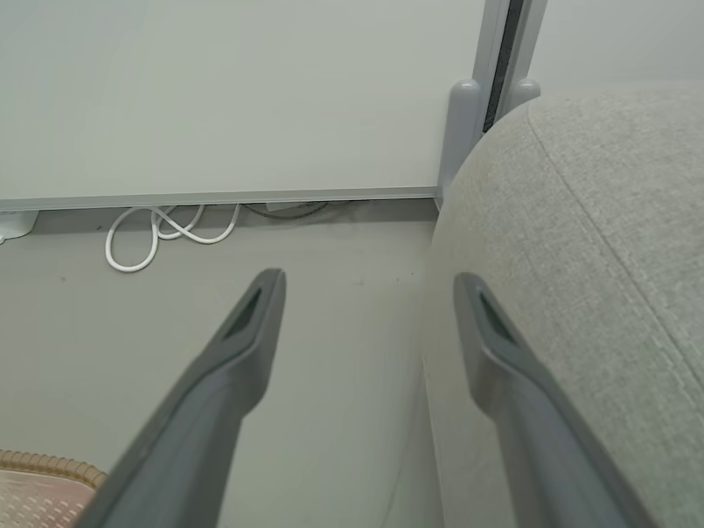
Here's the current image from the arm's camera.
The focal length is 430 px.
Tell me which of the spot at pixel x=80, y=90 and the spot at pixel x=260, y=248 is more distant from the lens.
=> The spot at pixel x=260, y=248 sits farther back.
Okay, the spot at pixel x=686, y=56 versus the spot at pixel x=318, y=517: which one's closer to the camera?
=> Going with the spot at pixel x=318, y=517.
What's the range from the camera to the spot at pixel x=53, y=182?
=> It's roughly 61.3 cm from the lens.
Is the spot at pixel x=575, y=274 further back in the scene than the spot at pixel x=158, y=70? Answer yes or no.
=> No.
